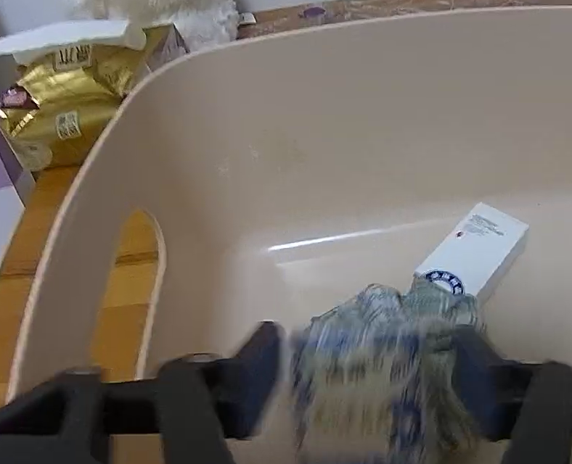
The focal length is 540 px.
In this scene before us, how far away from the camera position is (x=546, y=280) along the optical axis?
24.4cm

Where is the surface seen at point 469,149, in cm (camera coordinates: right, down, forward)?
(9.0, -4.1, 25.6)

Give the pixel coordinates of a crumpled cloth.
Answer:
[427, 304]

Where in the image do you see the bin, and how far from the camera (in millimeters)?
(484,72), 228 millimeters

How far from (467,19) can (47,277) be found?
0.634ft

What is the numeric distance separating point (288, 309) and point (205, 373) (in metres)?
0.166

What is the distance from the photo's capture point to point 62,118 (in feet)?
1.221

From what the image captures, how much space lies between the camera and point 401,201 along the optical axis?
0.914 ft

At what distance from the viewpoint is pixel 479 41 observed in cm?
21.9

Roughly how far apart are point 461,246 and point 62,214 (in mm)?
178

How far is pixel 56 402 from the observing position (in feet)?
0.297

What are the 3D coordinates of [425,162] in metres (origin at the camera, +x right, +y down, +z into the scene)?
(0.069, -0.035, 0.262)

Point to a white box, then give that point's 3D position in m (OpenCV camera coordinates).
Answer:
[472,250], at (0.088, 0.009, 0.247)

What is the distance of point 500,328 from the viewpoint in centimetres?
23.3

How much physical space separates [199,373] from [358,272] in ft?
0.591

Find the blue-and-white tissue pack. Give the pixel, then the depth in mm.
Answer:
[361,399], 136 mm

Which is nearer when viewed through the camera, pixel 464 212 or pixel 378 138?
pixel 378 138

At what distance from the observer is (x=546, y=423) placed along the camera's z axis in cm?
7.3

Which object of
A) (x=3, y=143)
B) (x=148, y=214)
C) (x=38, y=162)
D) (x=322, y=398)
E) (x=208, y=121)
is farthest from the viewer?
(x=3, y=143)

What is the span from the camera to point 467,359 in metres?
0.112

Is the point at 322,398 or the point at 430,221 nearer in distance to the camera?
the point at 322,398
